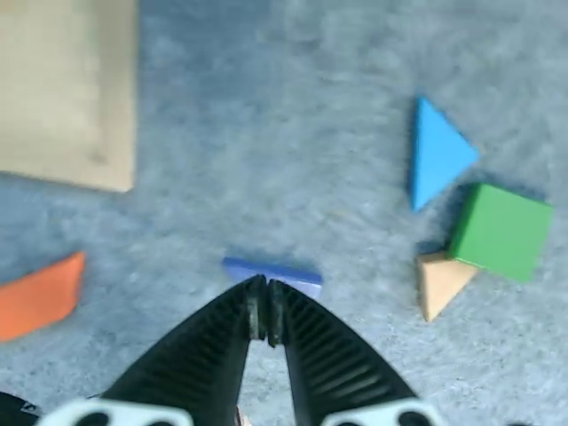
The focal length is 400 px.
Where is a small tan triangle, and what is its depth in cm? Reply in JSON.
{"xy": [440, 280], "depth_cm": 18.3}
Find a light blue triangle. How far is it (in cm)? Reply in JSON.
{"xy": [434, 151], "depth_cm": 16.0}
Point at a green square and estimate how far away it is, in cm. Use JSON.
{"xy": [500, 230], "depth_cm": 16.9}
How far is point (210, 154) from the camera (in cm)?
17.0
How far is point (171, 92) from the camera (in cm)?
16.1
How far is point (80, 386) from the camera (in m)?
0.220
